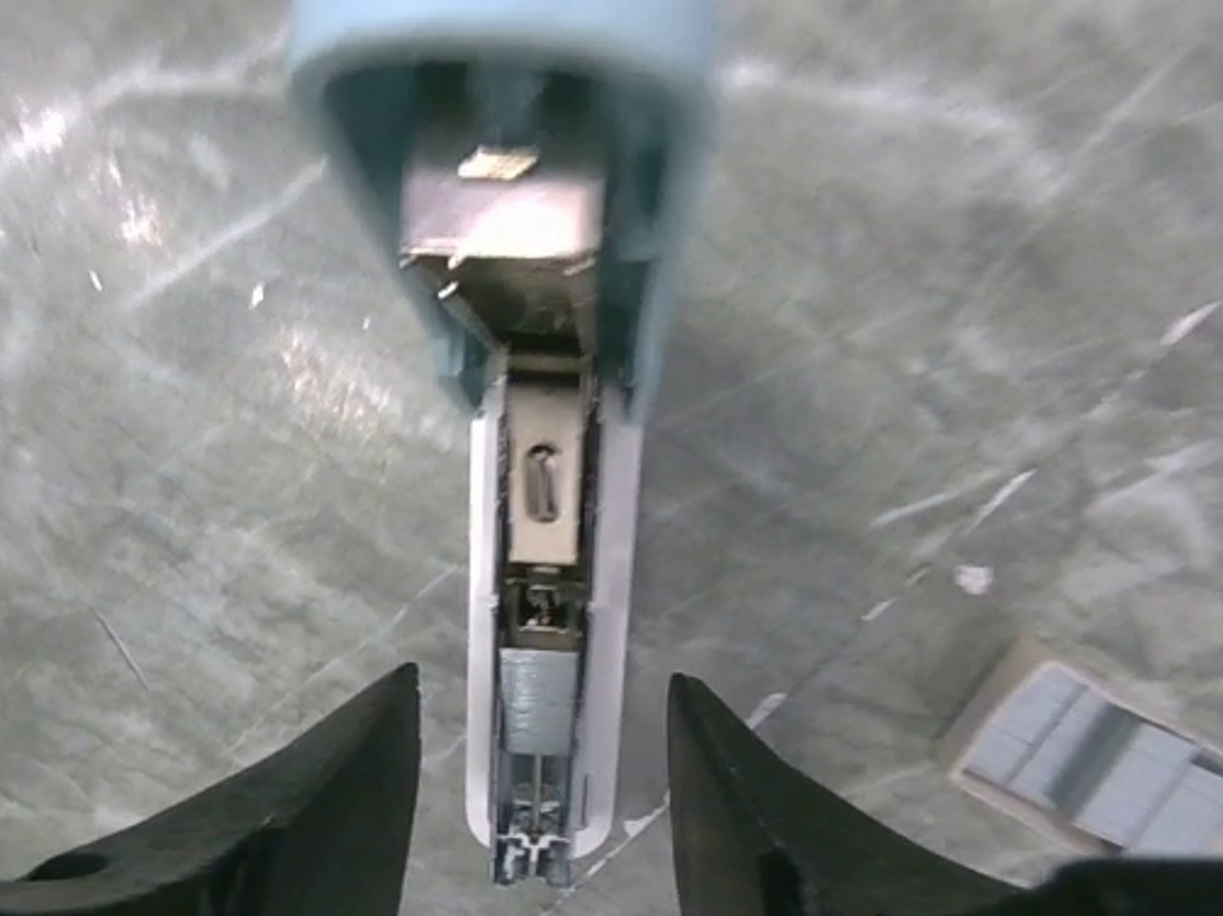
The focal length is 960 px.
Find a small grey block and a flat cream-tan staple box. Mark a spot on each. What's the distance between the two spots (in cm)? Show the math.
Small grey block: pixel (539, 707), depth ≈ 16.4 cm
Flat cream-tan staple box: pixel (1112, 773), depth ≈ 18.1 cm
Offset in the image plane ≈ 10.9 cm
Depth offset = 18.1 - 16.4 = 1.7 cm
Straight-line distance = √(offset in the image plane² + depth offset²) = √(10.9² + 1.7²) = 11.0 cm
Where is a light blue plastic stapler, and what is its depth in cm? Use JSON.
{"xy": [544, 461], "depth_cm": 13.7}
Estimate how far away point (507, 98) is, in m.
0.061
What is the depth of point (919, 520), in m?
0.180
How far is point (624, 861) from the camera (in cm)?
20.7
